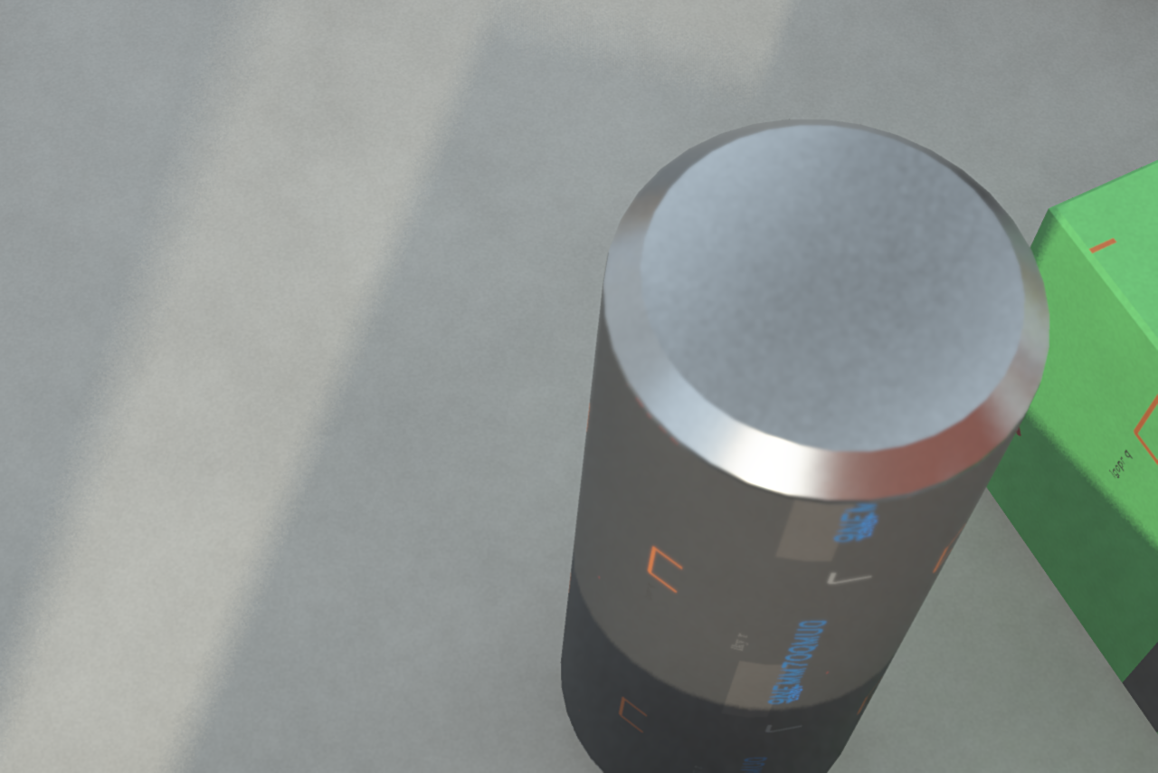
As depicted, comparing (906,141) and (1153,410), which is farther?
(1153,410)

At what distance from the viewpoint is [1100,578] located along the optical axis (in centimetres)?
32.8

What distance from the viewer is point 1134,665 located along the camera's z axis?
0.330 m

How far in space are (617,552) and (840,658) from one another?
3.4 centimetres

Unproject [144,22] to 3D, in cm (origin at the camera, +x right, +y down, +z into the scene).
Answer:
(-9.4, -7.8, 40.0)

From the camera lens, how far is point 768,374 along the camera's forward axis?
0.688 feet

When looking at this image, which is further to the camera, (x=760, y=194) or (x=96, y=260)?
(x=96, y=260)

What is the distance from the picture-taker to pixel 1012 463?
34.1cm

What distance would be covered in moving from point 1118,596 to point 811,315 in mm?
137

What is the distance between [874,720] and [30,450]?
6.45 inches

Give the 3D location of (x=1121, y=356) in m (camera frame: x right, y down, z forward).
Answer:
(0.086, -0.005, 0.293)

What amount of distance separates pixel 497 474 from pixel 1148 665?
0.122 metres

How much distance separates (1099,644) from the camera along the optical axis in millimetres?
338

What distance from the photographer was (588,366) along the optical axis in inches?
14.33

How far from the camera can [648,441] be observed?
217 mm

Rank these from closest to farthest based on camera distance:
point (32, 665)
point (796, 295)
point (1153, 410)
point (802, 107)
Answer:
point (796, 295) < point (1153, 410) < point (32, 665) < point (802, 107)

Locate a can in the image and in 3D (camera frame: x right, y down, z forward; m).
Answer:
(784,439), at (0.023, 0.006, 0.206)

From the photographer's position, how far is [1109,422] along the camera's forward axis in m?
0.304
